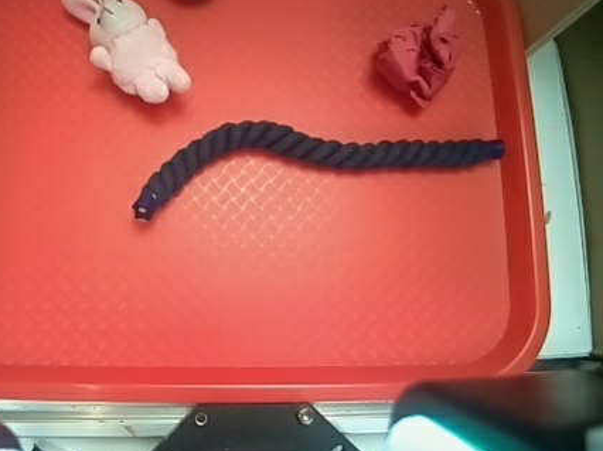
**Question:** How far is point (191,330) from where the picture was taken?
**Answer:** 27.7 centimetres

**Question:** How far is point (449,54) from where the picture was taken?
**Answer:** 30.0 centimetres

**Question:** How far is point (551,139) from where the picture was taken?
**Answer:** 35.5 centimetres

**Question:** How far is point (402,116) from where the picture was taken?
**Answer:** 32.7 centimetres

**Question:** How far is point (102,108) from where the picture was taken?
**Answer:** 28.6 centimetres

